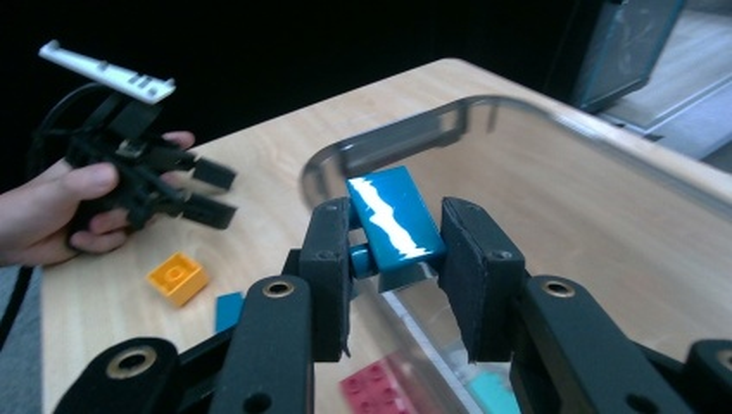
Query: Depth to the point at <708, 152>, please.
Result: I'd estimate 139.0 cm.
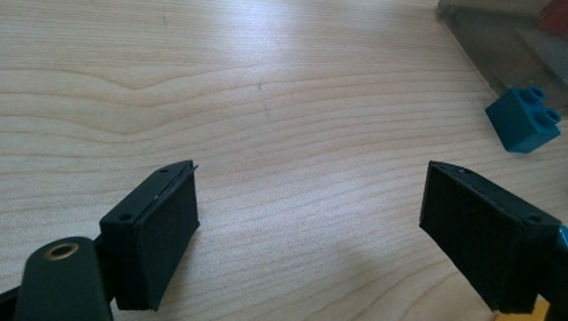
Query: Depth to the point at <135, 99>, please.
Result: I'd estimate 12.6 cm.
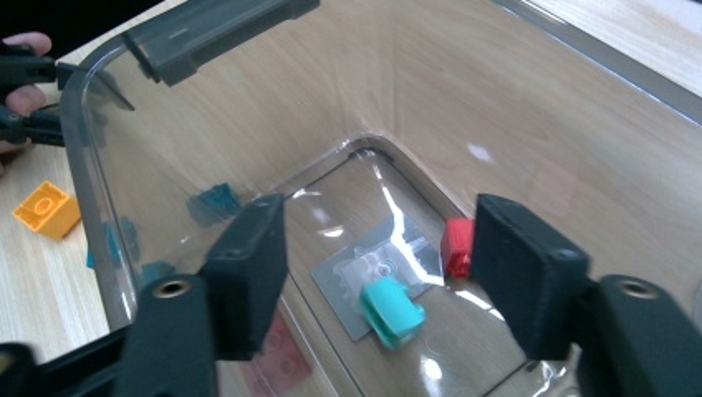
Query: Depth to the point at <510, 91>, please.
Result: I'd estimate 15.3 cm.
